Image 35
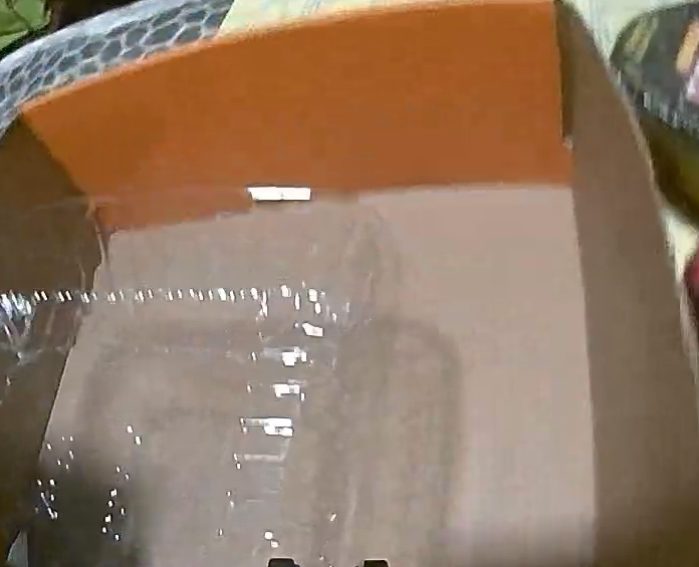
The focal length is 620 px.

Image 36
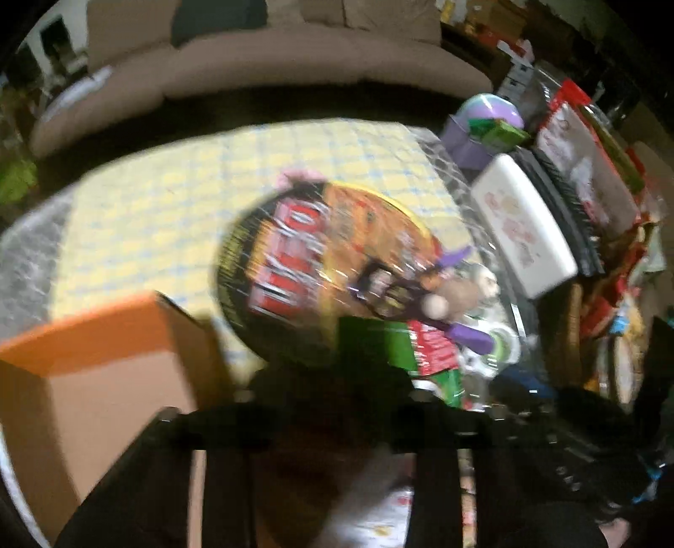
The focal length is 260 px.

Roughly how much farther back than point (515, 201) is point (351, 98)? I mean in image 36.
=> About 47 centimeters.
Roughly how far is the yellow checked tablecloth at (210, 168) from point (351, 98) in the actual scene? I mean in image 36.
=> Straight line: 66 centimeters.
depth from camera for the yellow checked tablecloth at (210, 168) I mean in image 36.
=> 27 centimeters, roughly.
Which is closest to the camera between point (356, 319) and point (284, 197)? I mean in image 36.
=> Point (356, 319) is in front.
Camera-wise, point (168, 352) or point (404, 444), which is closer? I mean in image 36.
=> The nearer one is point (404, 444).
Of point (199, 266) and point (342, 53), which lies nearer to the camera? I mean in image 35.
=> The nearer one is point (342, 53).
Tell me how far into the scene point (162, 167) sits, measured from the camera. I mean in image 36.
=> I'd estimate 26 centimeters.
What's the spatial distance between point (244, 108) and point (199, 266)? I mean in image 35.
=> That's roughly 8 centimeters.
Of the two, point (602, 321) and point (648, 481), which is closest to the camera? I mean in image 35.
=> That's point (648, 481).
